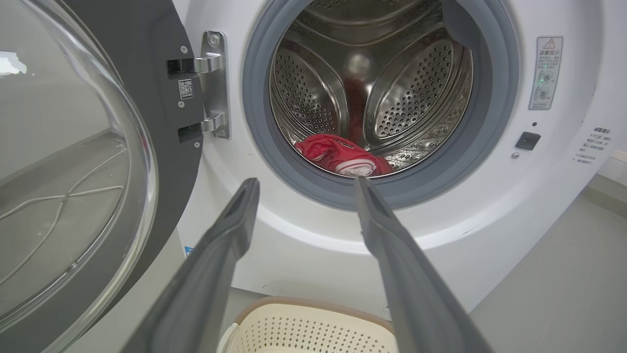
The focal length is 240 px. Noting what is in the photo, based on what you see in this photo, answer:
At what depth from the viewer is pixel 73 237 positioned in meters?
0.23

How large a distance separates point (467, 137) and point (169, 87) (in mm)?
373

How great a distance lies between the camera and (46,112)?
182 millimetres

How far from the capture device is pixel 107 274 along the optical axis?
0.688 feet

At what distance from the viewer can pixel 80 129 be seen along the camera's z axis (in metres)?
0.20

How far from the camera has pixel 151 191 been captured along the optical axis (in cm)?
18.7

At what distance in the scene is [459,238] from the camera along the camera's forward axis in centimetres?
37.0

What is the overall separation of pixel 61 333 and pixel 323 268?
365 mm

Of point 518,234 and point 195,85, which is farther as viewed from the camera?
point 518,234

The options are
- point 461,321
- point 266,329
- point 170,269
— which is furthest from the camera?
point 170,269

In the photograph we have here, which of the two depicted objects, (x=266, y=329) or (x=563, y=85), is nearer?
(x=563, y=85)

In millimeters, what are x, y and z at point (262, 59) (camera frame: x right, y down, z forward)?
(-61, -137, 297)

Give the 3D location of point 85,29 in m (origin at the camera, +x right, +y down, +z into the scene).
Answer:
(-0.172, -0.107, 0.174)

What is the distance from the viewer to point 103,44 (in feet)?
0.61

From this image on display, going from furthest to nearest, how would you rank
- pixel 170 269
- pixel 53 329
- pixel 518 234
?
pixel 170 269
pixel 518 234
pixel 53 329

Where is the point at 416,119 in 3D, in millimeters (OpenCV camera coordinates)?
(296, -144, 682)

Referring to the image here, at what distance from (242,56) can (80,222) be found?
9.98 inches

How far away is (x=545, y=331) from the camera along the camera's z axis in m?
0.56

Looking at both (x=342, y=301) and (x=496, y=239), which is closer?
(x=496, y=239)

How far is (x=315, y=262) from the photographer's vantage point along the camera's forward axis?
456 millimetres

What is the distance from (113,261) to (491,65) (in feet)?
1.43

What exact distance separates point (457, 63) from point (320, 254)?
0.58 m

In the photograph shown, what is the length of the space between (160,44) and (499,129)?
0.39 meters
